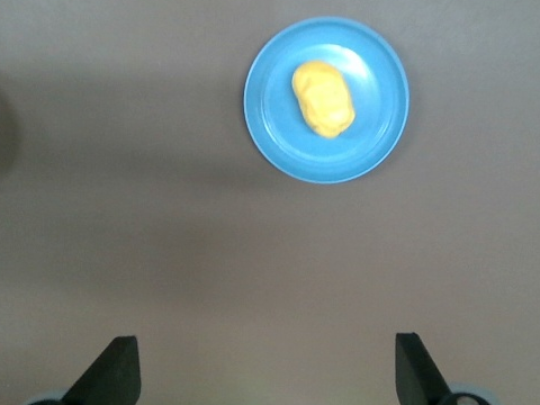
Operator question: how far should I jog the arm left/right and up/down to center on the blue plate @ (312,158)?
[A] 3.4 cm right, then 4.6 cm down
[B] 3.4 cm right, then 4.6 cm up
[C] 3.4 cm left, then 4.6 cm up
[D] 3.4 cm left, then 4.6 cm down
[B] 3.4 cm right, then 4.6 cm up

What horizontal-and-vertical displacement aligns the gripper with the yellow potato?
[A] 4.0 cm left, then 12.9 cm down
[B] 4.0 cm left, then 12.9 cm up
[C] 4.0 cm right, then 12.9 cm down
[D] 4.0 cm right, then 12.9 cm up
[D] 4.0 cm right, then 12.9 cm up

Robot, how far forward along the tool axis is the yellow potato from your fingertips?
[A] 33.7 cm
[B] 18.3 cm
[A] 33.7 cm

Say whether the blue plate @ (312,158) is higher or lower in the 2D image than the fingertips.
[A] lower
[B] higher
[B] higher

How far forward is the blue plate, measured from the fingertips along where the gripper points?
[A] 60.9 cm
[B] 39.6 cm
[B] 39.6 cm

